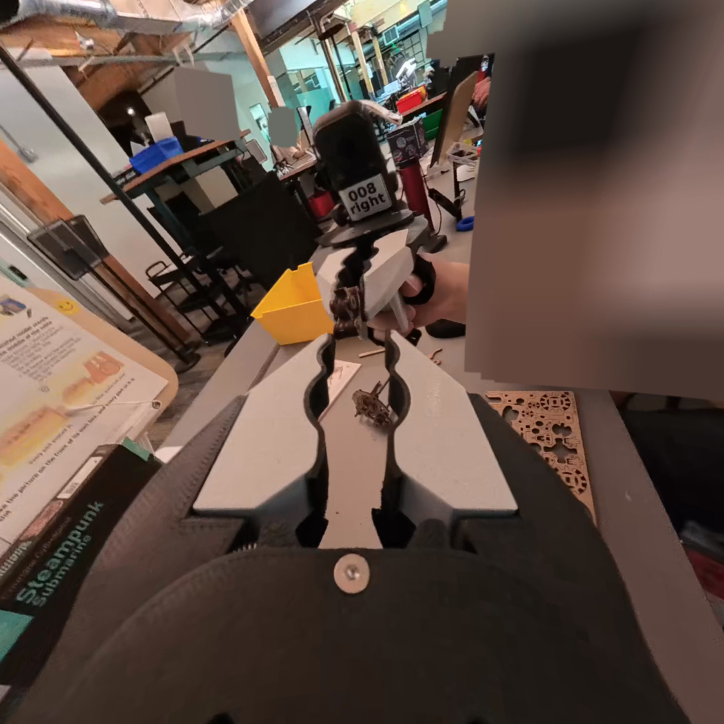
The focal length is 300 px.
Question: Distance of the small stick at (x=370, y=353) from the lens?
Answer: 57.3 centimeters.

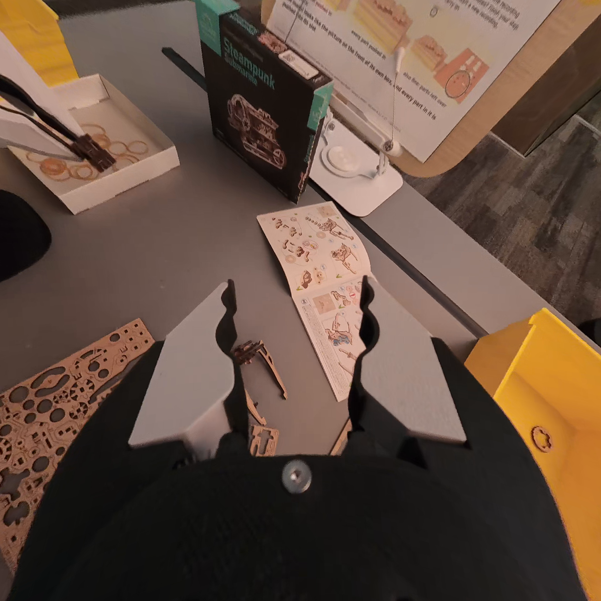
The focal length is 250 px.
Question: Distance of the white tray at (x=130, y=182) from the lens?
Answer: 36.6 centimeters.

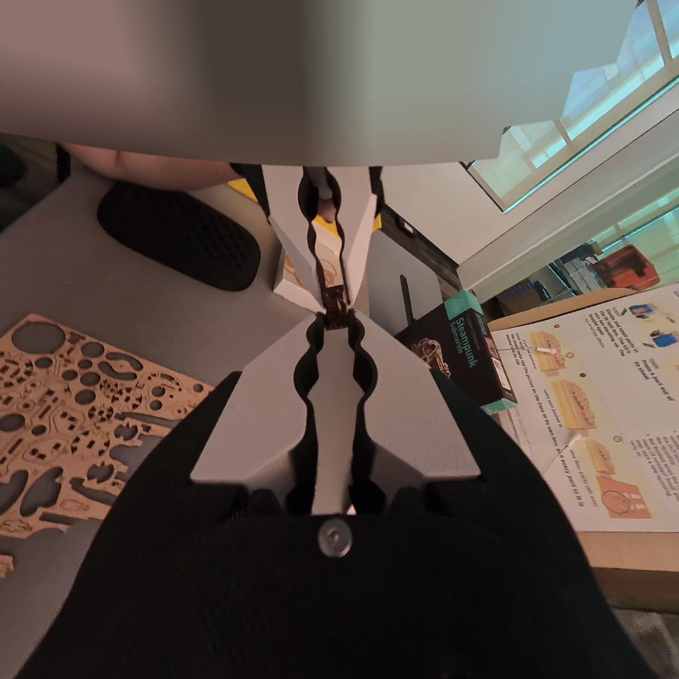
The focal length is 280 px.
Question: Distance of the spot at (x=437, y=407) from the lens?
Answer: 8.1 centimeters.

